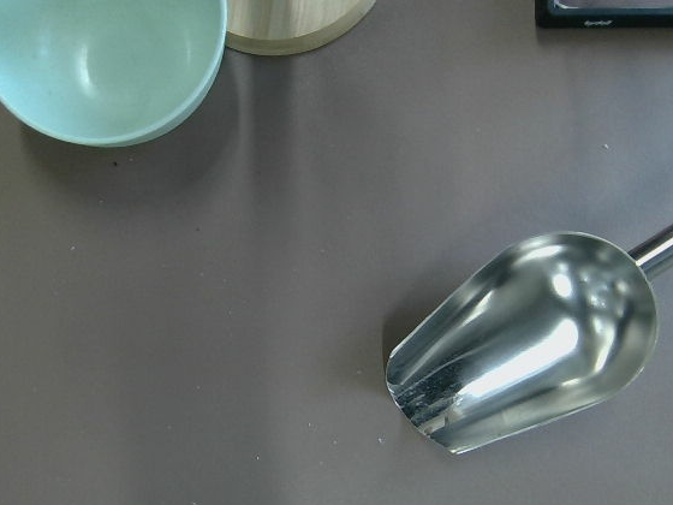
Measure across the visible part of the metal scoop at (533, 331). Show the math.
Physical size ≈ 15.2 cm
Opposite edges: (387, 385), (652, 289)
Apparent size = sqrt((652 - 387)^2 + (385 - 289)^2) = 282 px
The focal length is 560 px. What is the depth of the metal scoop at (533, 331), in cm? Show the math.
Distance = focal length * physical size / apparent size = 560 * 15.2 / 282 = 30.2 cm
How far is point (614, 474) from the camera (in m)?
0.34
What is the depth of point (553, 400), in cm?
31.4
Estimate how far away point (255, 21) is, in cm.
33.3
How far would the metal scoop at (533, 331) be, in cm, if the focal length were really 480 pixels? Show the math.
Distance = focal length * physical size / apparent size = 480 * 15.2 / 282 = 25.9 cm
